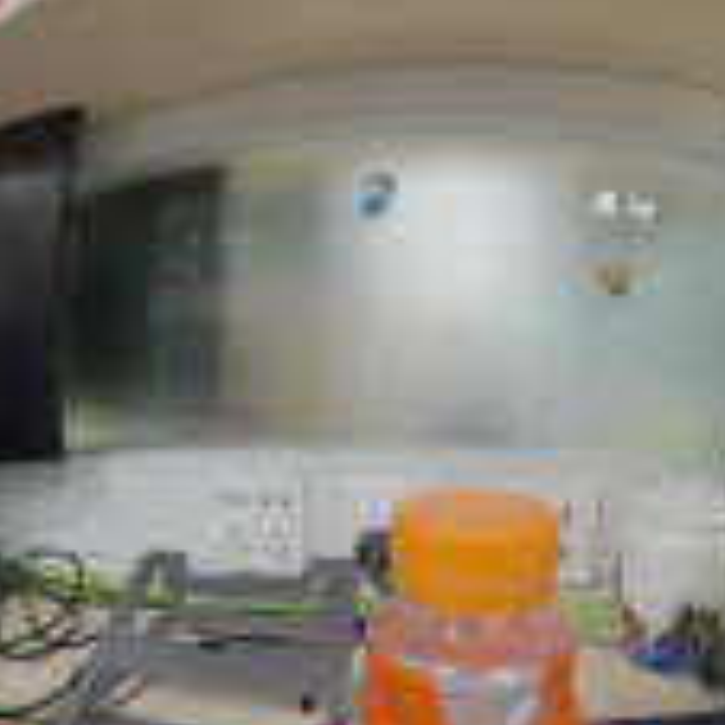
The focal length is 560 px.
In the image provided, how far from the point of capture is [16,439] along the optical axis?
1.399ft

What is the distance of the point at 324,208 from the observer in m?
0.46

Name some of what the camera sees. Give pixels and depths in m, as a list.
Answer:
- desk (202, 708): 0.309 m

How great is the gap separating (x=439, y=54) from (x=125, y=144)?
29.4cm

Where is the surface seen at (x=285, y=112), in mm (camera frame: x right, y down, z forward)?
(-73, -221, 449)

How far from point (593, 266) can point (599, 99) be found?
148 mm

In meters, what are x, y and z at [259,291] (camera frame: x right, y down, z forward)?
(-0.087, -0.062, 0.469)

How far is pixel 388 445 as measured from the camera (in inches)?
17.84

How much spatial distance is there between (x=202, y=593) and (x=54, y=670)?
15.4 centimetres

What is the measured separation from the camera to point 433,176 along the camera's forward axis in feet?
1.44

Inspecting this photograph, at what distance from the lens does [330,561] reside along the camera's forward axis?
0.38 m

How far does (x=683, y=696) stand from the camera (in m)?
0.28

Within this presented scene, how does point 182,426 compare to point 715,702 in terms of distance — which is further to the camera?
point 182,426

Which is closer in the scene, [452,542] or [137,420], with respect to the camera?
[452,542]

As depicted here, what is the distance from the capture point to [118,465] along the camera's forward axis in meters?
0.47

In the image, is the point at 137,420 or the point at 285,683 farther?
the point at 137,420

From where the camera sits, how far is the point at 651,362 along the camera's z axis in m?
0.41

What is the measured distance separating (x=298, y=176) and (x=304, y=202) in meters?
0.03
